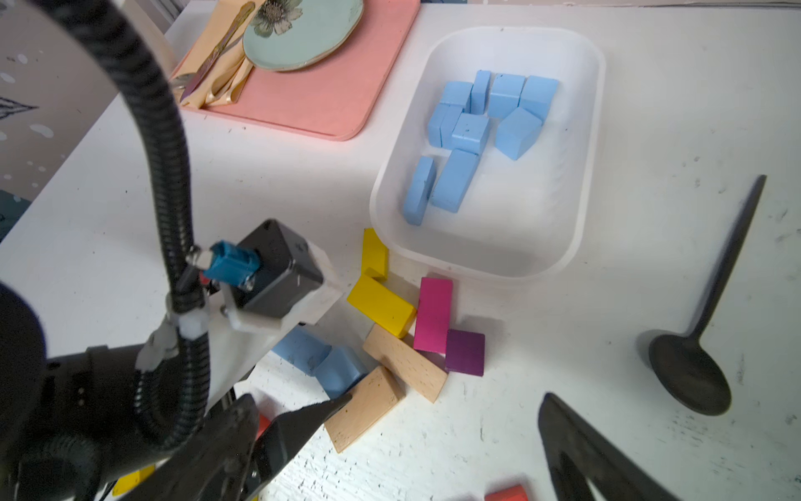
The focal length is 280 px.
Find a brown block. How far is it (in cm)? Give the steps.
Position in the image: (410, 366)
Edge pixels: (368, 334), (441, 389)
Apparent size = sqrt((441 - 368)^2 + (389 - 334)^2) = 91 px
Real size ≈ 7.4 cm
Depth = focal length * real size / apparent size = 280 * 7.4 / 91 = 22.8 cm
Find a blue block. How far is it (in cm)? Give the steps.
Position in the image: (452, 186)
Edge pixels: (441, 208), (467, 152)
Apparent size = sqrt((467 - 441)^2 + (208 - 152)^2) = 62 px
Real size ≈ 6.4 cm
Depth = focal length * real size / apparent size = 280 * 6.4 / 62 = 28.9 cm
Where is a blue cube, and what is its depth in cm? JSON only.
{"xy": [515, 136], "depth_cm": 27.6}
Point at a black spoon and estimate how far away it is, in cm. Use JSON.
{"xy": [691, 376], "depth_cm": 19.6}
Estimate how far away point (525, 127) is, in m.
0.276
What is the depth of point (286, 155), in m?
0.371
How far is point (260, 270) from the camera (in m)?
0.121
